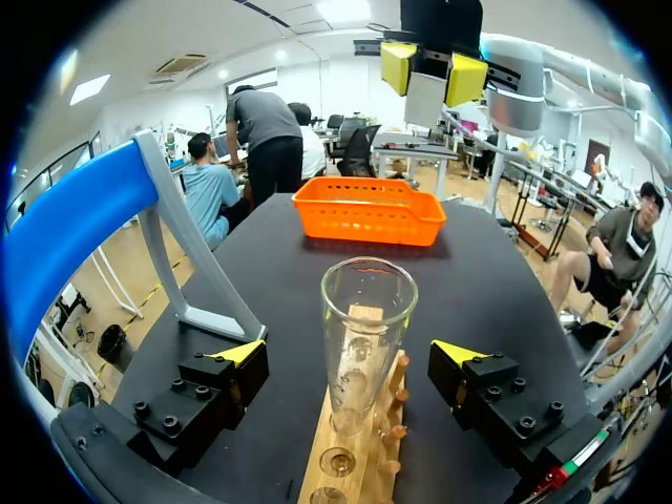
true distance the point at [365, 107] to the point at [503, 194] = 3.4m.
closer to viewer the point at [164, 228] vs the point at [294, 86] = The point at [164, 228].
the point at [284, 286] ↔ the point at [282, 340] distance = 0.1m.
measured distance the point at [294, 86] to the point at [164, 228] = 4.2m.
lens-to-point at [297, 90] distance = 4.0m.
the point at [282, 340]-the point at [284, 286] closer to camera = The point at [282, 340].
depth of the point at [365, 107] = 4.0m.
the point at [503, 194] range from camera = 3.0m.
